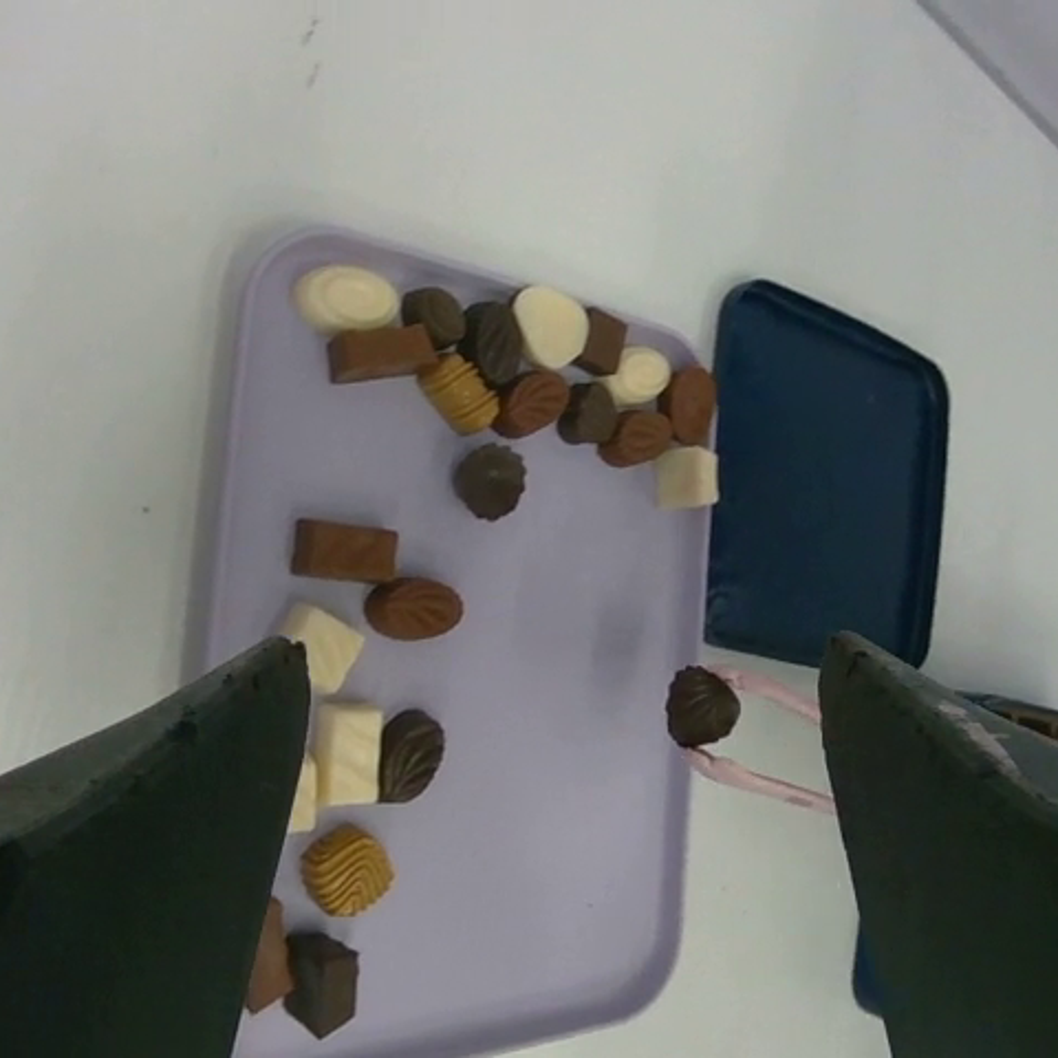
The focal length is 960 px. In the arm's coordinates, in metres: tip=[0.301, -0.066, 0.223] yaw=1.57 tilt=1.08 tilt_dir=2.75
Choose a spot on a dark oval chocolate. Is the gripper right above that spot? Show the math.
Dark oval chocolate: pixel (411, 607)
Spot straight below the gripper: (203, 624)
Gap right in the picture ≈ 0.070 m
Gap up in the picture ≈ 0.005 m
Picture right, in the arm's axes = (cos(yaw), sin(yaw)) = (cos(1.57), sin(1.57)) = (0.001, 1.000)
Picture up, in the arm's axes = (-sin(yaw), cos(yaw)) = (-1.000, 0.001)
Move = gap right · picture right + gap up · picture up = 0.070 · (0.001, 1.000) + 0.005 · (-1.000, 0.001) = (-0.005, 0.070) m
Goal = tip + move = (0.301, -0.066) + (-0.005, 0.070) = (0.296, 0.004) m
Length of the move = √((-0.005)² + 0.070²) = 0.070 m
Lined up (within 0.02 m)? 0.070 ≥ 0.02, so no
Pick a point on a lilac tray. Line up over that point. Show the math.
Lilac tray: pixel (514, 942)
Spot straight below the gripper: (203, 624)
Gap right in the picture ≈ 0.125 m
Gap up in the picture ≈ -0.132 m
Picture right, in the arm's axes = (cos(yaw), sin(yaw)) = (cos(1.57), sin(1.57)) = (0.001, 1.000)
Picture up, in the arm's axes = (-sin(yaw), cos(yaw)) = (-1.000, 0.001)
Move = gap right · picture right + gap up · picture up = 0.125 · (0.001, 1.000) + (-0.132) · (-1.000, 0.001) = (0.132, 0.125) m
Goal = tip + move = (0.301, -0.066) + (0.132, 0.125) = (0.433, 0.059) m
Length of the move = √(0.132² + 0.125²) = 0.182 m
Lined up before the move (within 0.02 m)? 0.182 ≥ 0.02, so no
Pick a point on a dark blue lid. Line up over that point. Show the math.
Dark blue lid: pixel (834, 395)
Spot straight below the gripper: (203, 624)
Gap right in the picture ≈ 0.324 m
Gap up in the picture ≈ 0.115 m
Picture right, in the arm's axes = (cos(yaw), sin(yaw)) = (cos(1.57), sin(1.57)) = (0.001, 1.000)
Picture up, in the arm's axes = (-sin(yaw), cos(yaw)) = (-1.000, 0.001)
Move = gap right · picture right + gap up · picture up = 0.324 · (0.001, 1.000) + 0.115 · (-1.000, 0.001) = (-0.115, 0.324) m
Goal = tip + move = (0.301, -0.066) + (-0.115, 0.324) = (0.186, 0.258) m
Length of the move = √((-0.115)² + 0.324²) = 0.344 m
Lined up before the move (within 0.02 m)? 0.344 ≥ 0.02, so no
